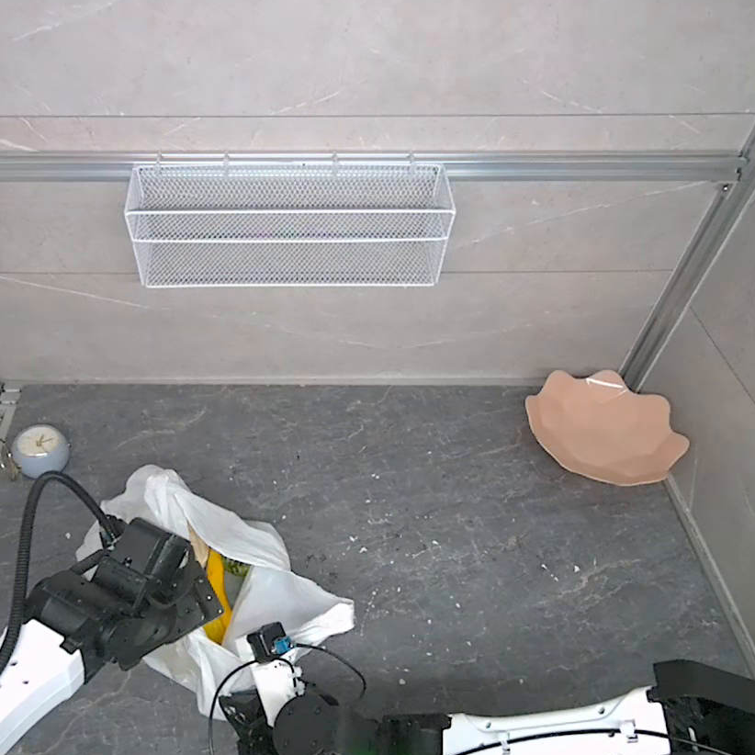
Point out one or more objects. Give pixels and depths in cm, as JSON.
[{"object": "white wire mesh basket", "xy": [400, 233], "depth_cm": 89.6}, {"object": "pink shell-shaped bowl", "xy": [608, 432], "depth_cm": 114.1}]
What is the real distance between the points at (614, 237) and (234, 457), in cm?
69.1
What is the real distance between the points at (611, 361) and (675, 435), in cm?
20.5
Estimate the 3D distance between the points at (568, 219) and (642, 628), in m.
0.607
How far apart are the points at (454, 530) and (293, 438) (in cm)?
30.6
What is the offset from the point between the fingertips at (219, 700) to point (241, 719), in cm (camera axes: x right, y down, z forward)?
2.5, 1.2, -2.2
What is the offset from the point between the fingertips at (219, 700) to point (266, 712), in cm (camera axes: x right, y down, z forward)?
5.4, -1.8, -7.6
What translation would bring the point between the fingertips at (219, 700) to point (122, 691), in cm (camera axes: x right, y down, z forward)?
-14.0, 4.0, 13.4
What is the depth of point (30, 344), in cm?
119.8
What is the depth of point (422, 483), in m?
1.095
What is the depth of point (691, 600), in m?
0.963
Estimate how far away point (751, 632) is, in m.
0.979
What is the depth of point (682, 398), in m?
1.131
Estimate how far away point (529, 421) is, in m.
1.105
